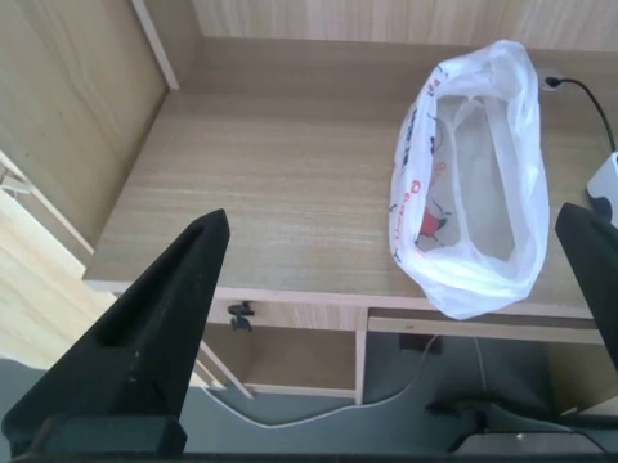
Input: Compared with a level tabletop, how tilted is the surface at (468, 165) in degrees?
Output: 4 degrees
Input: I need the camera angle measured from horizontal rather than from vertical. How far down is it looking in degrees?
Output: 55 degrees
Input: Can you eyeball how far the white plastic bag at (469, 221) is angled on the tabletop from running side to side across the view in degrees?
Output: 78 degrees
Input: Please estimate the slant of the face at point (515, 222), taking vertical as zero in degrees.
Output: 5 degrees
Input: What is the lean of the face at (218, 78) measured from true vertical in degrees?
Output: 90 degrees
